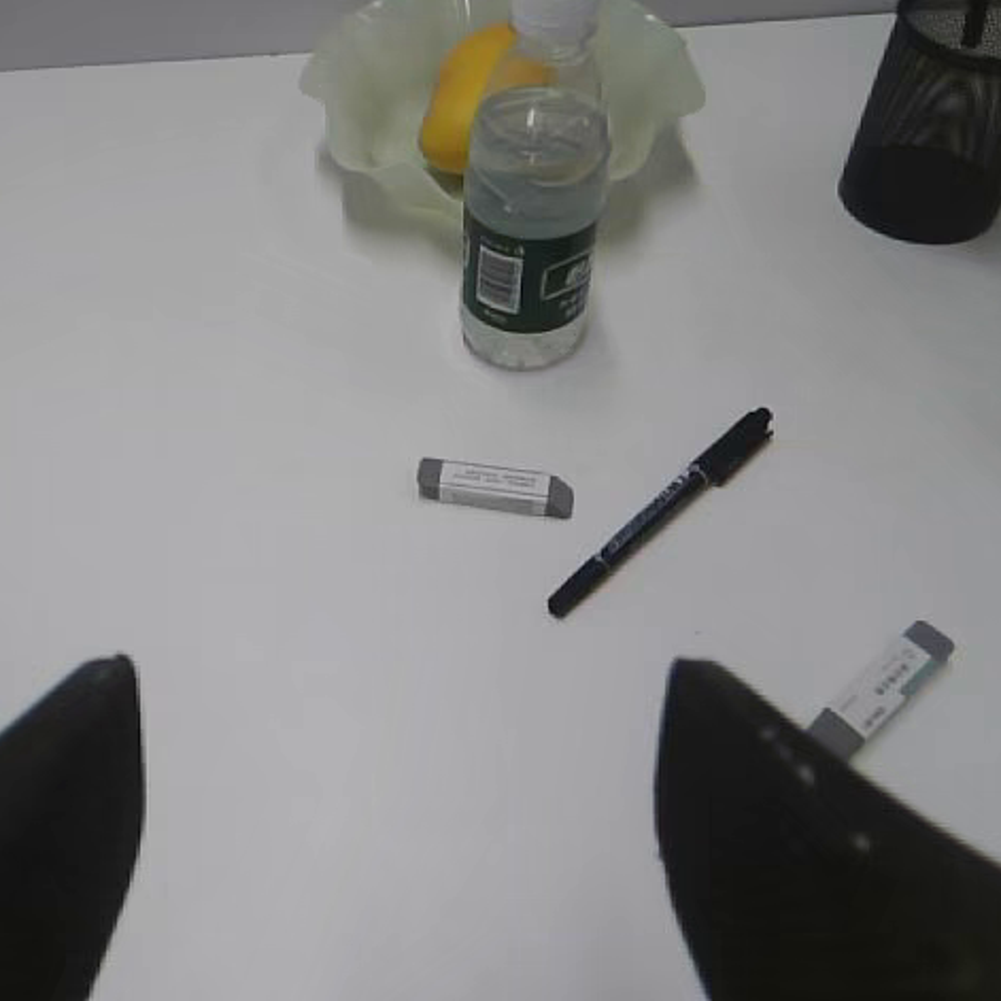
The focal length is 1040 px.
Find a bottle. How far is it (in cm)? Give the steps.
Position in the image: (538, 130)
Opposite edges: (466, 172), (606, 177)
Apparent size = sqrt((606 - 466)^2 + (177 - 172)^2) = 140 px
Real size: about 5.6 cm
Depth = focal length * real size / apparent size = 1040 * 5.6 / 140 = 41.6 cm
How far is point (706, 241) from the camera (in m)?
0.55
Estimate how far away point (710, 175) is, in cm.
58.3
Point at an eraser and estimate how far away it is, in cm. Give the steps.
Position in the image: (530, 491)
Opposite edges: (417, 477), (573, 498)
Apparent size = sqrt((573 - 417)^2 + (498 - 477)^2) = 157 px
Real size: about 6.5 cm
Depth = focal length * real size / apparent size = 1040 * 6.5 / 157 = 43.1 cm
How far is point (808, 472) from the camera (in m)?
0.44
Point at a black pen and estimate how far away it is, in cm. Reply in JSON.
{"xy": [715, 468], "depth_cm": 43.7}
